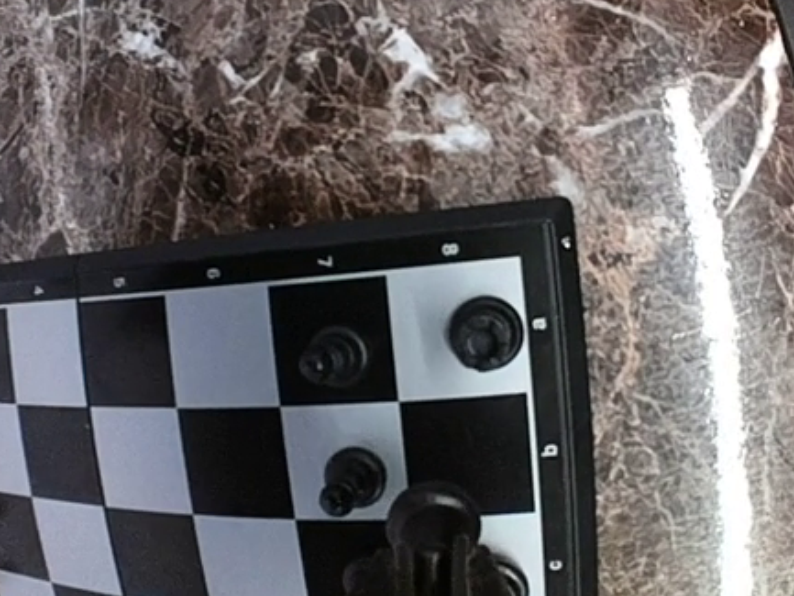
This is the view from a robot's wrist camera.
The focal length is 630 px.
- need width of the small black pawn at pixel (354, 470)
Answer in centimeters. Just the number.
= 1.4
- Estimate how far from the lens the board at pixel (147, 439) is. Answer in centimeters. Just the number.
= 16.3
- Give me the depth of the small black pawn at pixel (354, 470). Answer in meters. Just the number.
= 0.147
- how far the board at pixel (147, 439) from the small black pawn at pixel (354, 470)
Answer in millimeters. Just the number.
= 64
